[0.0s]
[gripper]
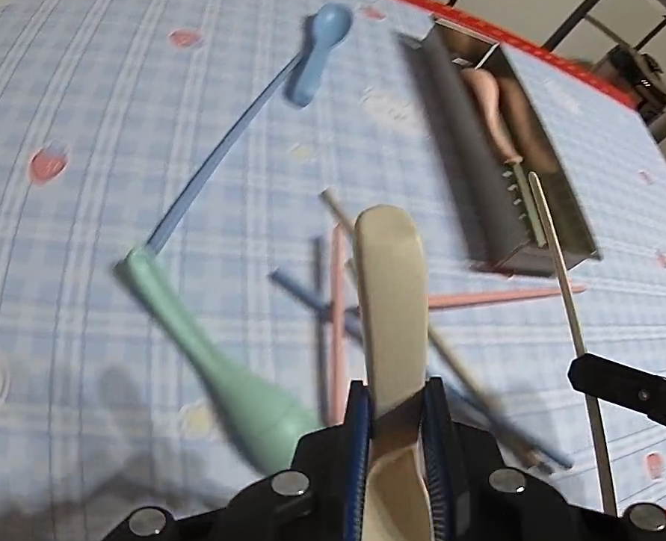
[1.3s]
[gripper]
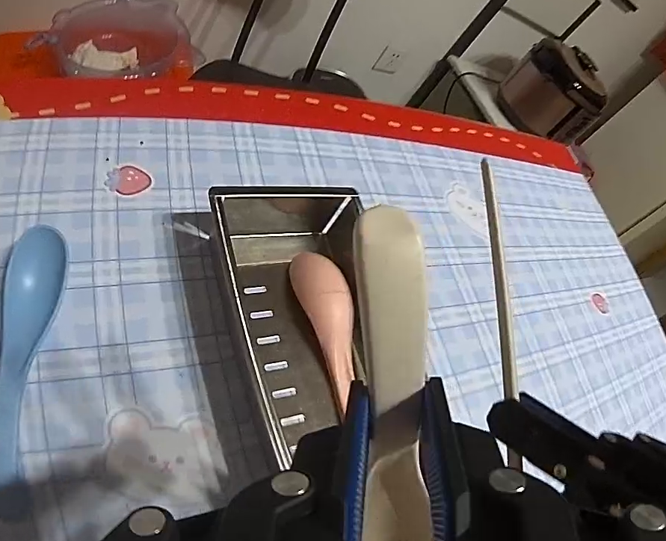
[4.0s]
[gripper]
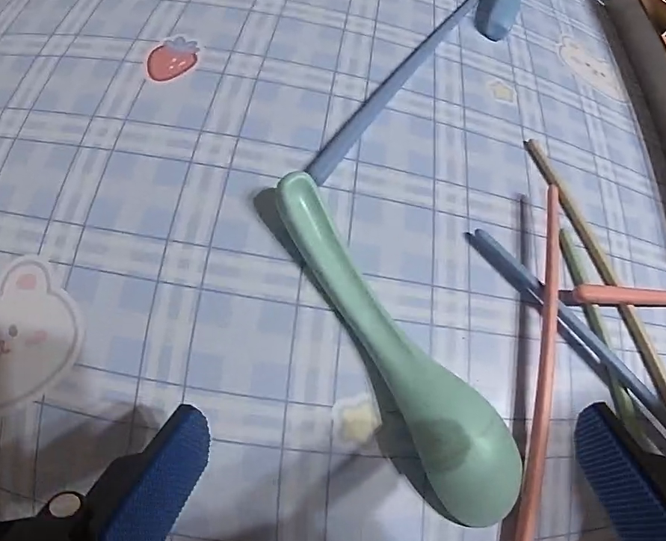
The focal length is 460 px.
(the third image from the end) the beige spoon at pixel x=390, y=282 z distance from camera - 0.106 meters
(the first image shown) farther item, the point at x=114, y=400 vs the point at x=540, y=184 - The point at x=540, y=184
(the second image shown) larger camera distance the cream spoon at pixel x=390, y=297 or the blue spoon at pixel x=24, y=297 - The blue spoon
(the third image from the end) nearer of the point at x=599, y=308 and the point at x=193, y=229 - The point at x=193, y=229
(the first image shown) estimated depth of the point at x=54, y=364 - 0.194 meters
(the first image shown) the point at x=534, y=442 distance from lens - 0.270 meters
